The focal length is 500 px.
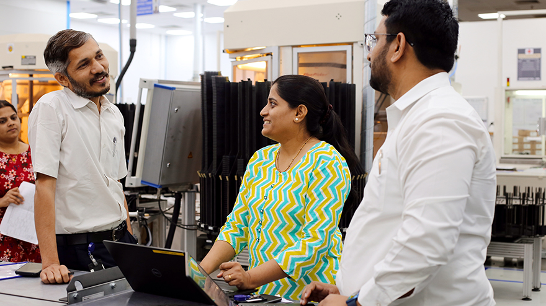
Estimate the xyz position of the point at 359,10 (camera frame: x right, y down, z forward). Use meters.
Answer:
(0.58, -0.95, 3.34)

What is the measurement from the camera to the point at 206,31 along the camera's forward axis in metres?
15.4

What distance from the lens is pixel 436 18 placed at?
1.20 m

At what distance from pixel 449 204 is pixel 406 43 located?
1.39ft

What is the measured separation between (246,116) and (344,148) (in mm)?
1155

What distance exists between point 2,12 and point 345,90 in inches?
303

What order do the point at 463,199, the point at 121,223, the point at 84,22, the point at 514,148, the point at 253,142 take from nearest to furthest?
the point at 463,199 → the point at 121,223 → the point at 253,142 → the point at 514,148 → the point at 84,22

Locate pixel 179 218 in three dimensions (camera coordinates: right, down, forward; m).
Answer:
(-0.78, 0.55, 4.18)

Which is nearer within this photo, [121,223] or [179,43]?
[121,223]

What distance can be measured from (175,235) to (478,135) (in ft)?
13.5

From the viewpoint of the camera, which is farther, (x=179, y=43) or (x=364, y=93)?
(x=179, y=43)

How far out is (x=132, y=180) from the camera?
10.4 feet

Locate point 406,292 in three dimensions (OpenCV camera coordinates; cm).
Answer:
(28, 30, 107)

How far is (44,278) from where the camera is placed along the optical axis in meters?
1.77

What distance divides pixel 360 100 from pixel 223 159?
1.02m

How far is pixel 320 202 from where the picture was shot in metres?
1.74

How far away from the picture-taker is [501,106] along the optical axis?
22.7 feet

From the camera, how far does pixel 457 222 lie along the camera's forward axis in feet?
3.47

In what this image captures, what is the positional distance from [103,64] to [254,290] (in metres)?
1.16

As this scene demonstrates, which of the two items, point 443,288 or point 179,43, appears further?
point 179,43

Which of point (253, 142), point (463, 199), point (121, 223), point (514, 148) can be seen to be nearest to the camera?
point (463, 199)

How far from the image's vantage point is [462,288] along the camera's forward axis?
115 cm

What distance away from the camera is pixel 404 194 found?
3.74ft
